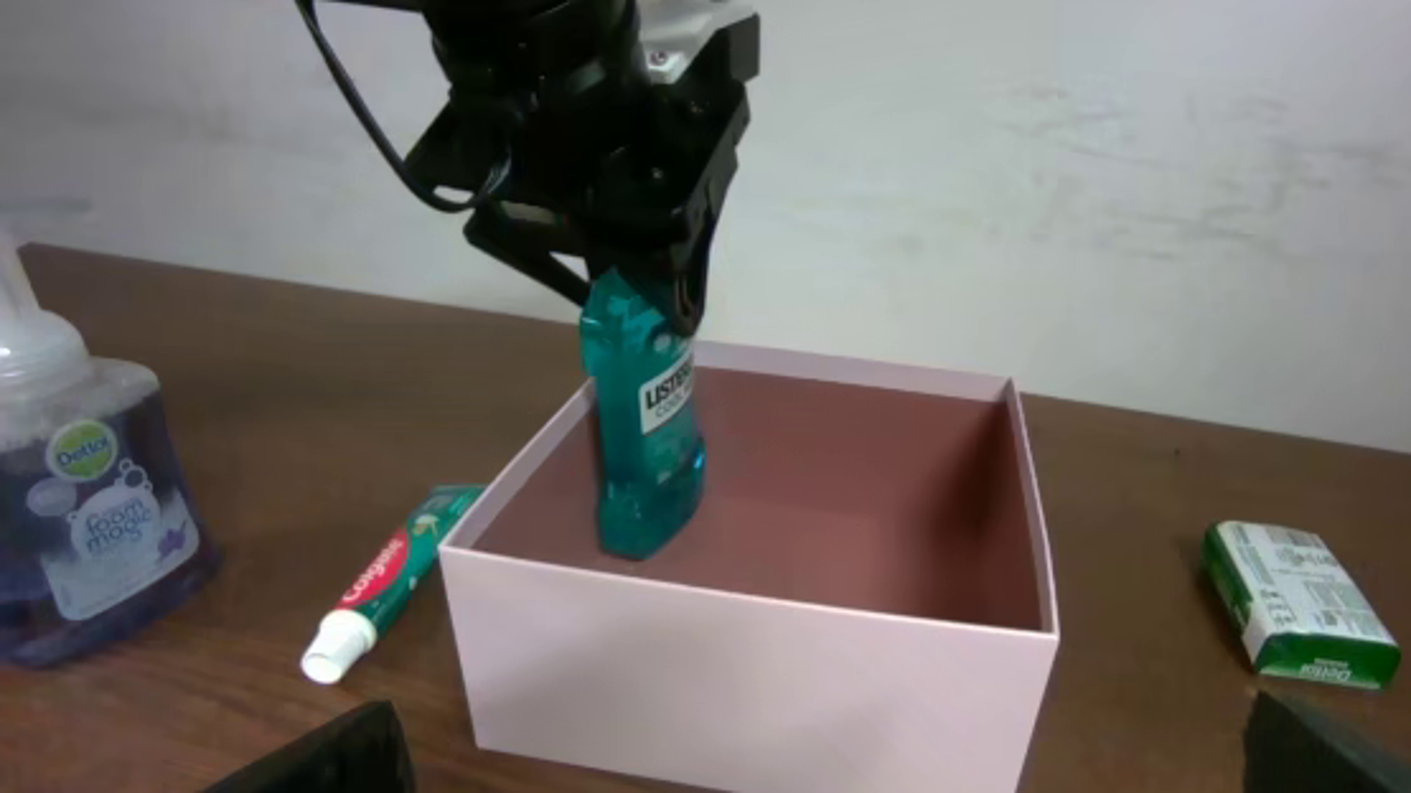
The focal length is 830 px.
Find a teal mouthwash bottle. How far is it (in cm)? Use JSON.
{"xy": [636, 354], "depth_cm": 33.6}
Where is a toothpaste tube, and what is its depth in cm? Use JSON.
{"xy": [369, 608], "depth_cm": 33.8}
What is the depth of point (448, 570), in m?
0.255
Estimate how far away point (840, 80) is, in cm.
54.9
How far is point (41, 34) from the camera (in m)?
0.678
